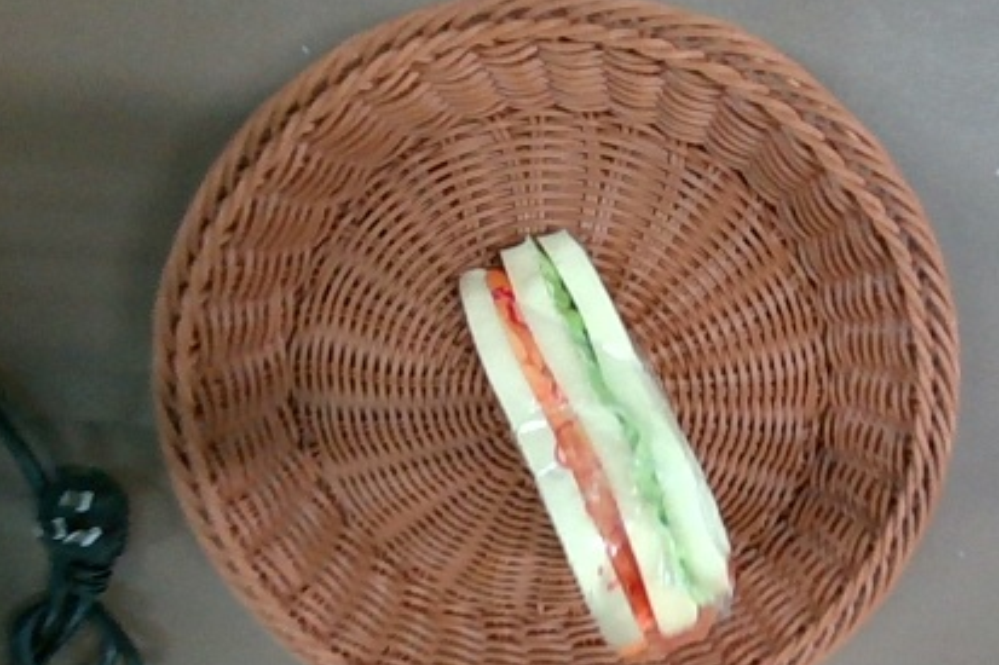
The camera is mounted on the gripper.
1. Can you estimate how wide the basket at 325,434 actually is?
about 0.288 m
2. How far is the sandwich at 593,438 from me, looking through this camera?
about 0.311 m
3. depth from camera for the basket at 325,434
about 0.392 m
